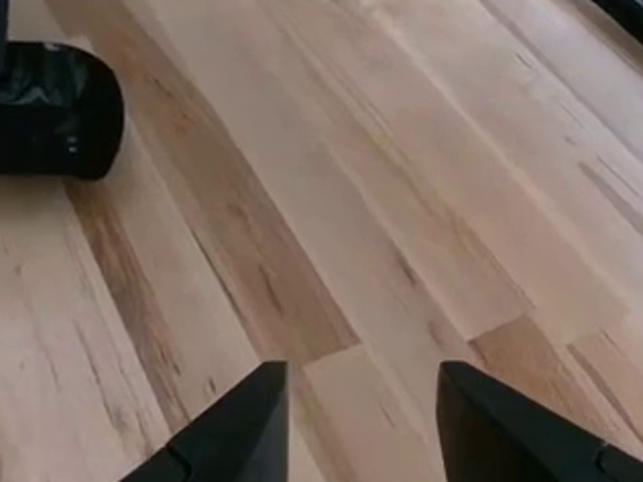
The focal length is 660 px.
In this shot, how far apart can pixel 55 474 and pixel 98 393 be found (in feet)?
0.109

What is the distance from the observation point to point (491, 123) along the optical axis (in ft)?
1.284

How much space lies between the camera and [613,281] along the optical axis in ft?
1.087

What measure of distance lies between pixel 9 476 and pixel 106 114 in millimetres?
166

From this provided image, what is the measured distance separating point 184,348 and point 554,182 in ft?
0.741

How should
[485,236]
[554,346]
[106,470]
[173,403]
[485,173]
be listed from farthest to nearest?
[485,173]
[485,236]
[554,346]
[173,403]
[106,470]

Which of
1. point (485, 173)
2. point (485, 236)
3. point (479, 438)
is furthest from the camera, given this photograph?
point (485, 173)

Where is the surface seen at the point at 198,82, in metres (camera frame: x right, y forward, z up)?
(-0.068, 0.365, 0.087)

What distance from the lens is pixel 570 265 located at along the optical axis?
0.333 metres

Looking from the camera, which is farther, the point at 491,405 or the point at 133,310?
the point at 133,310

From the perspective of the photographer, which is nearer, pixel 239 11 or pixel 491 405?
pixel 491 405

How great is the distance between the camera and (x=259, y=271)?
0.964ft

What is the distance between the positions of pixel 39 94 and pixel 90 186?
0.156ft

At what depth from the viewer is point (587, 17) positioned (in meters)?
0.487

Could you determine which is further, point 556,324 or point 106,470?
point 556,324

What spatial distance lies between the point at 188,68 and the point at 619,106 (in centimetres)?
27.0

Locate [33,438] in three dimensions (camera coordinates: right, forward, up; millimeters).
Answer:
(-103, 229, -71)

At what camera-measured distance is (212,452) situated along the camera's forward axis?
7.1 cm

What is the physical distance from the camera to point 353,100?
38.0 cm

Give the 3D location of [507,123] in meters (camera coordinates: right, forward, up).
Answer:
(0.110, 0.394, 0.069)

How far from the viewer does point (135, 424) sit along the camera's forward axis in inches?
9.45

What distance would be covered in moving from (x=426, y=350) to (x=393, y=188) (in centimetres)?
9.5

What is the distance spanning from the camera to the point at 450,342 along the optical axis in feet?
0.951
